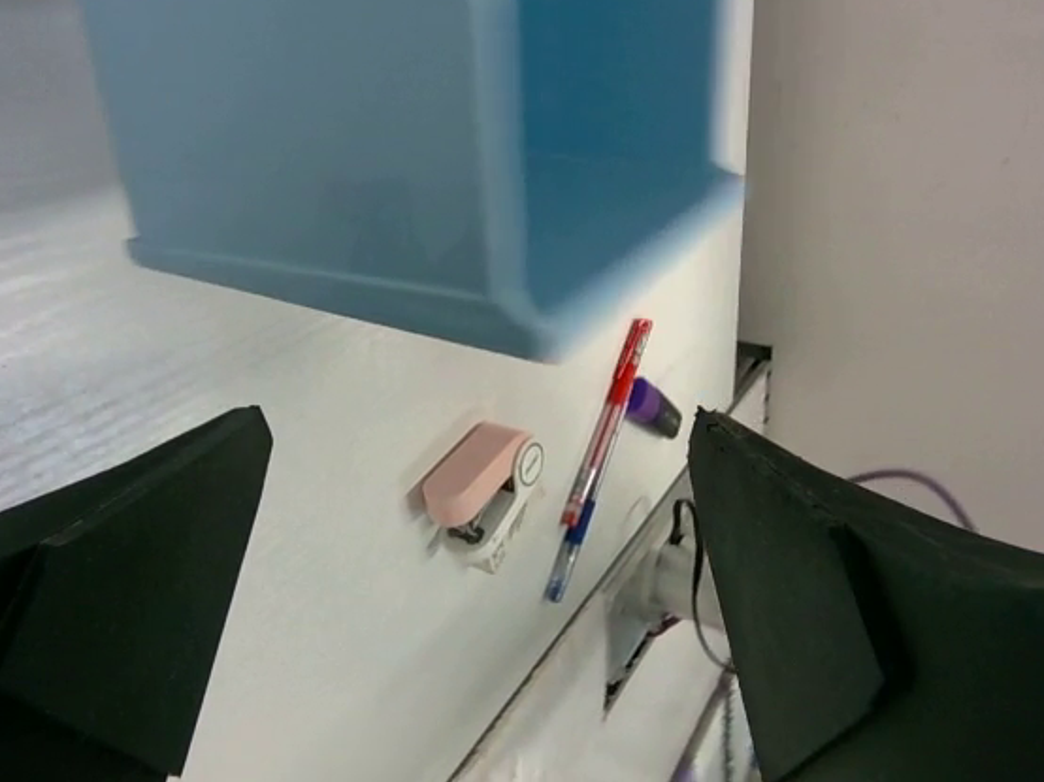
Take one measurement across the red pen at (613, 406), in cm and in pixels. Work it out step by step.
Actual span ≈ 14.7 cm
Edge pixels: (571, 524), (646, 319)
Span in pixels = √((646 - 571)² + (524 - 319)²) = 218 px
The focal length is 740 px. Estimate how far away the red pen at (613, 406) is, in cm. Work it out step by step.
Depth = focal length × actual span / span in pixels = 740 × 14.7 / 218 = 49.9 cm
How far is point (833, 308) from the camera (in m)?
0.77
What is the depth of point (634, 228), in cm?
11.0
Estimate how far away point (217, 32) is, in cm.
8.5
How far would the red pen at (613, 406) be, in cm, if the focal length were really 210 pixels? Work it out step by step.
Depth = focal length × actual span / span in pixels = 210 × 14.7 / 218 = 14.2 cm
